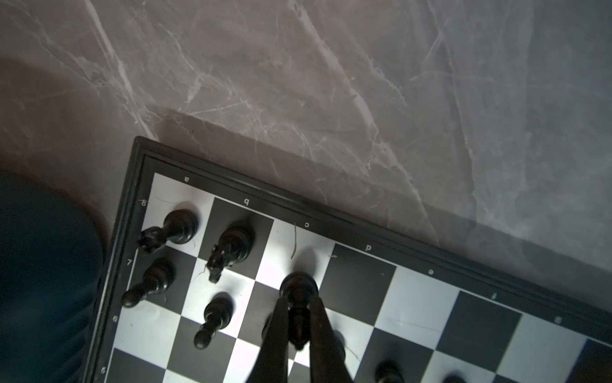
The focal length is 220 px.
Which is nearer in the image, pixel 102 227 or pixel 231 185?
pixel 231 185

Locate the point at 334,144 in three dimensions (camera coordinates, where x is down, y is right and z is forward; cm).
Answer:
(-2.7, 1.7, 13.4)

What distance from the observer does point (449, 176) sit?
0.441 ft

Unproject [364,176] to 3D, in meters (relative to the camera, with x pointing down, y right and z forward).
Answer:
(-0.009, 0.036, 0.136)

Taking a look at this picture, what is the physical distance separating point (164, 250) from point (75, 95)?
11.5 centimetres

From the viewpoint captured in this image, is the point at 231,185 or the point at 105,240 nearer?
the point at 231,185

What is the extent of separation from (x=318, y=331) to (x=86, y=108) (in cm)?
18.6

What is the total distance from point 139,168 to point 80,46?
92 millimetres

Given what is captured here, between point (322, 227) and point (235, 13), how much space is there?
0.130 meters

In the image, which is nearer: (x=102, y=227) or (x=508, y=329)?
(x=508, y=329)

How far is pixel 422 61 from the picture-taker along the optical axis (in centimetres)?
12.7

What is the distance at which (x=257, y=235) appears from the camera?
12.1 cm

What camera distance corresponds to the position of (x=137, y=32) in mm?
129

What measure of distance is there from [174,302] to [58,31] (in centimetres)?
17.7

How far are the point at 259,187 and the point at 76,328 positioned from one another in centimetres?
14.3

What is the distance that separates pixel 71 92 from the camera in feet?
0.443

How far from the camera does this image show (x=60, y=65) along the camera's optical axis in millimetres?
133

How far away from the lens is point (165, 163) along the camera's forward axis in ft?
0.386

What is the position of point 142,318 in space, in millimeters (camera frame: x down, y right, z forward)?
(72, -99, 130)

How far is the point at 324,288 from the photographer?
0.123m

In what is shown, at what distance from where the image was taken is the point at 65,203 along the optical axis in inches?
5.18
